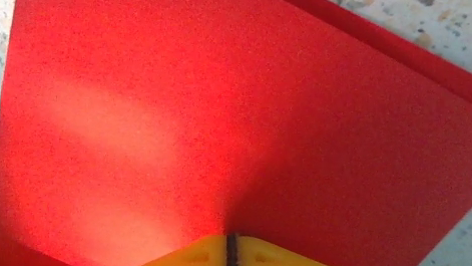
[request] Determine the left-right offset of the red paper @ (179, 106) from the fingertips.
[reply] For the red paper @ (179, 106): 0.5 inches to the left.
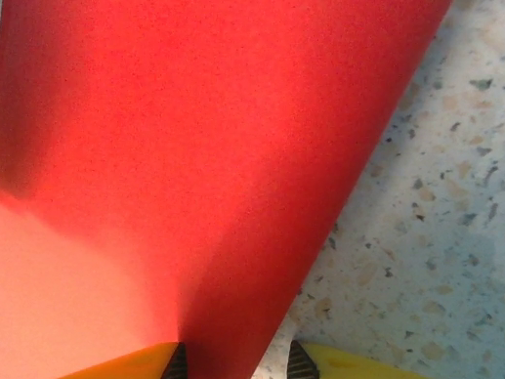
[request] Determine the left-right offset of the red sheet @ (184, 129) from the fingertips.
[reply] For the red sheet @ (184, 129): 0.5 inches to the left.
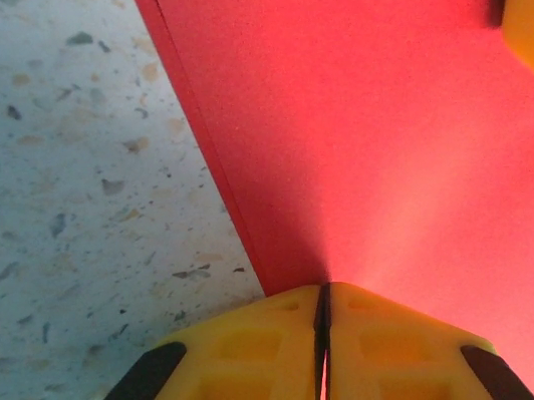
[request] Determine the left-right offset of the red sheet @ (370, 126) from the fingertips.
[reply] For the red sheet @ (370, 126): 0.4 inches to the right.
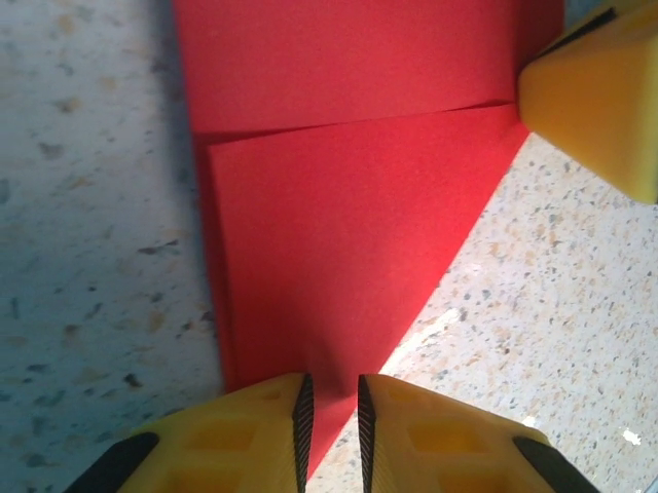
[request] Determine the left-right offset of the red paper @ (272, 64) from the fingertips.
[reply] For the red paper @ (272, 64): 0.5 inches to the left.
